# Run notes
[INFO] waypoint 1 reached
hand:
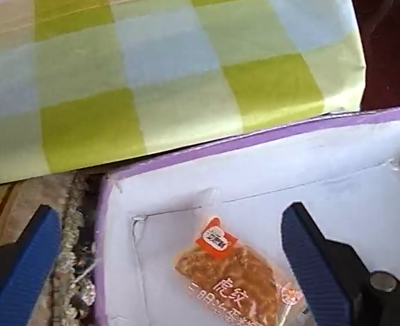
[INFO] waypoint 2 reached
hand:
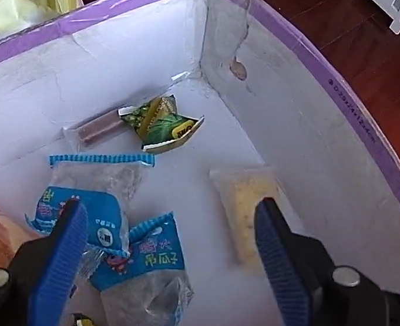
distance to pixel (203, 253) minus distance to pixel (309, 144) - 3 centimetres.
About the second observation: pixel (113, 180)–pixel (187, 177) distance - 6 centimetres.
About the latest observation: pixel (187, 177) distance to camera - 27 centimetres.
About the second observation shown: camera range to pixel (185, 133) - 26 centimetres.
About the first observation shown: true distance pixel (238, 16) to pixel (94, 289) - 20 centimetres.
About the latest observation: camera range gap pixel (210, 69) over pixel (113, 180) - 4 centimetres.
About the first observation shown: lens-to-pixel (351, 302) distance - 7 centimetres.
